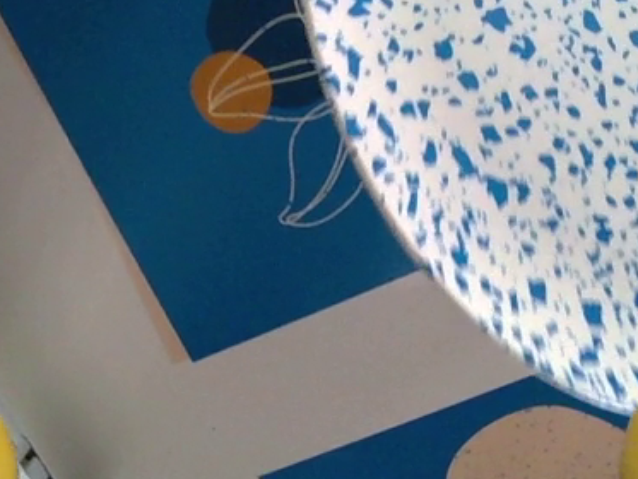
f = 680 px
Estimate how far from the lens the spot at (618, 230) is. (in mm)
190 mm

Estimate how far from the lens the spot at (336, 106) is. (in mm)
148 mm

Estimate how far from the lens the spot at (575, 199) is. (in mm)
185 mm

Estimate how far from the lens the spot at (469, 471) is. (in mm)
602 mm

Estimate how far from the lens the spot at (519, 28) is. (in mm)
176 mm

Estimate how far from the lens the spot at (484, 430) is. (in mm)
588 mm

